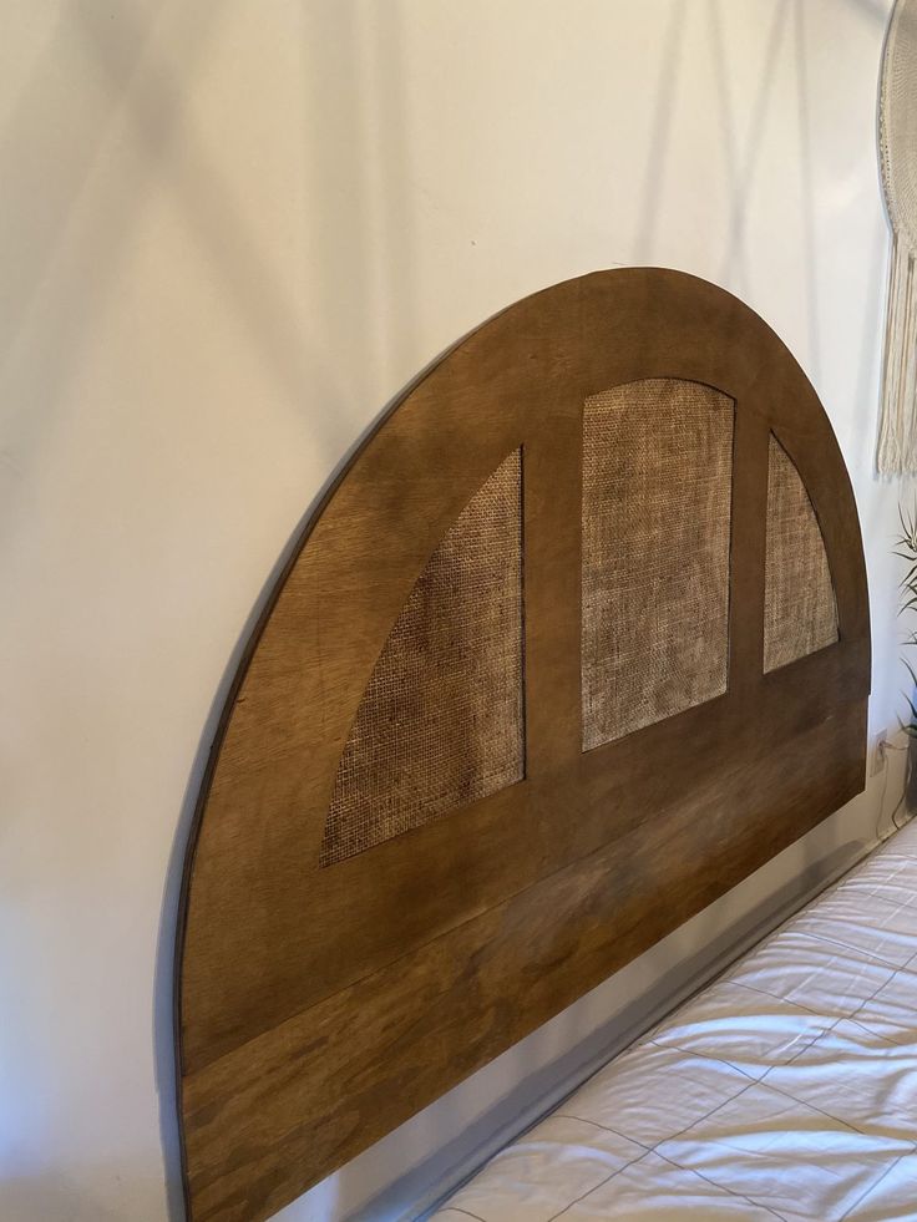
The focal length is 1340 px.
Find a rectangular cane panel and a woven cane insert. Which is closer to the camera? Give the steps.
Rectangular cane panel: pixel (654, 552), depth ~ 184.5 cm
Woven cane insert: pixel (441, 685), depth ~ 156.8 cm
Compare the depths: 156.8 < 184.5
Answer: woven cane insert
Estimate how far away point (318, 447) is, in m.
1.445
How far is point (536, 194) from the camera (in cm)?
163.2
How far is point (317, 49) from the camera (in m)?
1.382
